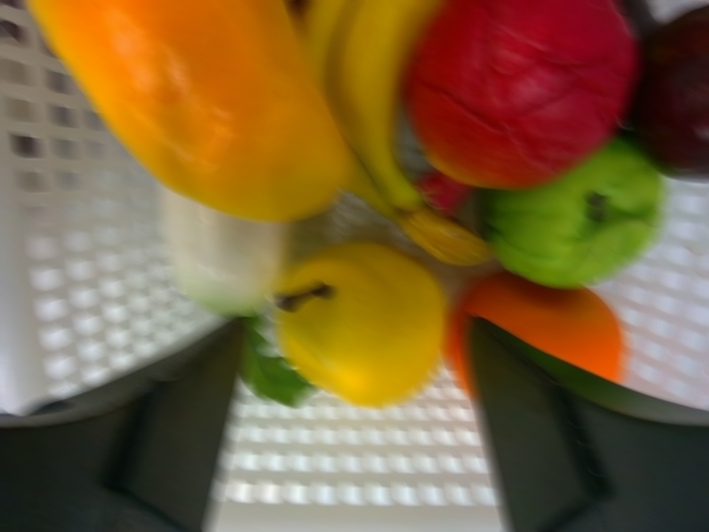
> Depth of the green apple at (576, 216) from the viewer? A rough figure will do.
The camera's distance to the green apple at (576, 216) comes out to 153 millimeters.
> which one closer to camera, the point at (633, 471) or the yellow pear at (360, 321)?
Of the point at (633, 471) and the yellow pear at (360, 321), nearest the camera position is the point at (633, 471).
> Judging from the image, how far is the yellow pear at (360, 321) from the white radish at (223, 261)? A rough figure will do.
The distance separating the yellow pear at (360, 321) and the white radish at (223, 261) is roughly 60 millimeters.
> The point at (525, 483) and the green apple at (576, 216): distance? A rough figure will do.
Measured in 3D, the distance from the point at (525, 483) to the green apple at (576, 216) is 97 millimeters.
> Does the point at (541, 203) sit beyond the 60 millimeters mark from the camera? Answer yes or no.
yes
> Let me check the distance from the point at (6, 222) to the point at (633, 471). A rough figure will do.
Straight-line distance, the point at (6, 222) to the point at (633, 471): 163 millimeters.
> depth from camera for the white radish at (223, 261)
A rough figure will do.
The distance from the camera to the white radish at (223, 261) is 173 millimeters.
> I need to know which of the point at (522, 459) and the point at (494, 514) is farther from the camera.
In this photo, of the point at (522, 459) and the point at (494, 514), the more distant one is the point at (494, 514).
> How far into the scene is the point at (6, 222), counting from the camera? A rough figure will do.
The point at (6, 222) sits 127 millimeters from the camera.
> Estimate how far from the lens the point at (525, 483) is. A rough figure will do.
The camera's distance to the point at (525, 483) comes out to 97 millimeters.
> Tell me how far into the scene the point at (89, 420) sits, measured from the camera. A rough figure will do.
In this image, the depth of the point at (89, 420) is roughly 64 millimeters.
